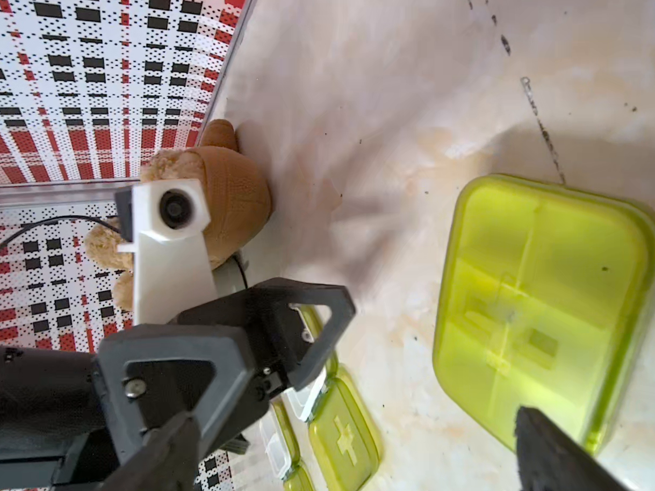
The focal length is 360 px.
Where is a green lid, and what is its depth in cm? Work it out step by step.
Pixel: (554, 273)
Edge pixels: (440, 298), (641, 338)
Apparent size = sqrt((641 - 440)^2 + (338 - 298)^2) = 205 px
Real size ≈ 7.3 cm
Distance = focal length * real size / apparent size = 360 * 7.3 / 205 = 12.8 cm
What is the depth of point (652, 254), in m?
0.101
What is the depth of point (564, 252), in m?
0.116
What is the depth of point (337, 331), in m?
0.194
